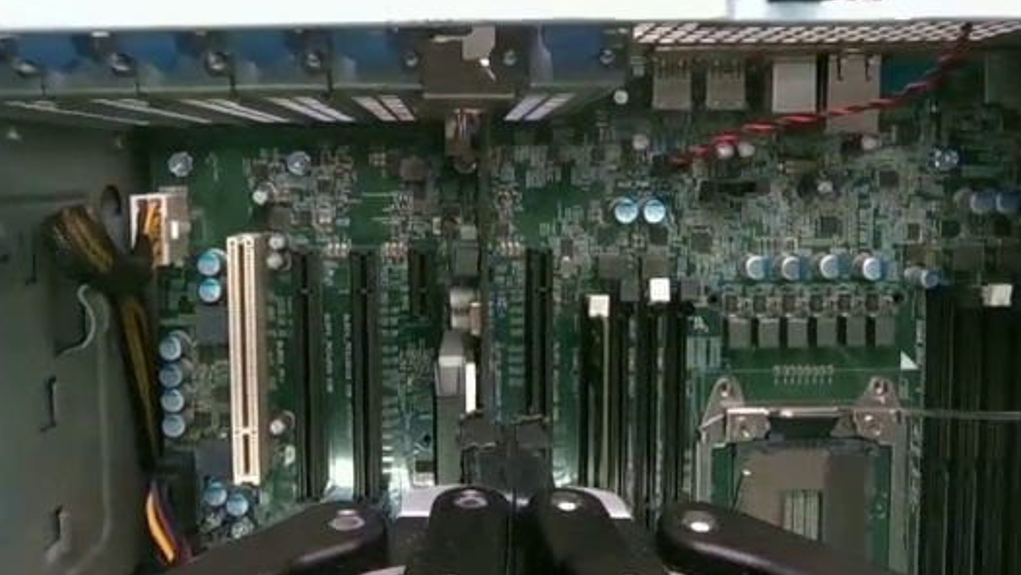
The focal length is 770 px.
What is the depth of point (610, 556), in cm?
9.4
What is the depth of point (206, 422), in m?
0.27
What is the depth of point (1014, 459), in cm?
27.5
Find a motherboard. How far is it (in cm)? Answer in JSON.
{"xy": [682, 284], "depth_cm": 25.5}
